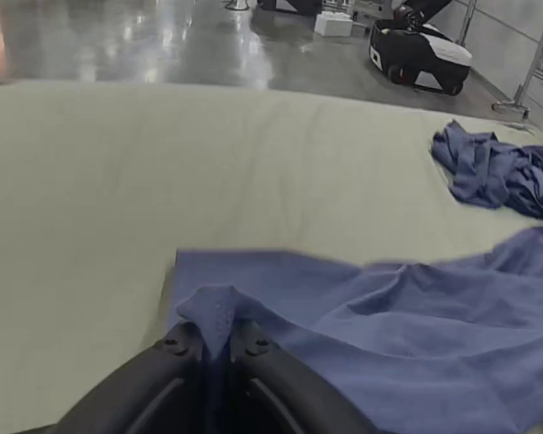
The distance from the camera to pixel (505,100) comes out to 2.42m.
Pixel (276,64) is at a depth of 2.21m.
A straight line from pixel (502,175) to pixel (505,100) would be 2.50m long.
From the lens, pixel (393,31) is about 2.11m away.
The distance from the camera to pixel (392,146) comes out to 0.63m.
In this image, the depth of pixel (434,107) is roughly 2.10m.
Pixel (399,38) is at a depth of 2.06m.
The z-distance from the camera to pixel (502,175) is 0.55m.
